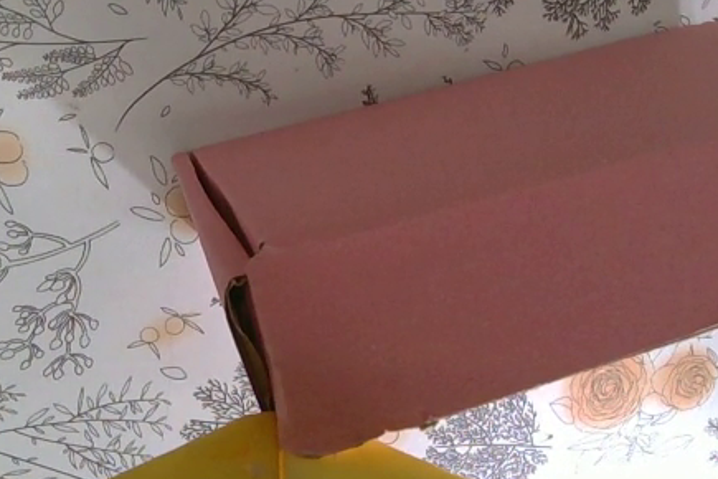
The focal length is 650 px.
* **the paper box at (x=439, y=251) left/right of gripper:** right
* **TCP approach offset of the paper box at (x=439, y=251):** 0.024 m
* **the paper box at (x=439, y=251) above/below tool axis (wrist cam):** up by 0.019 m
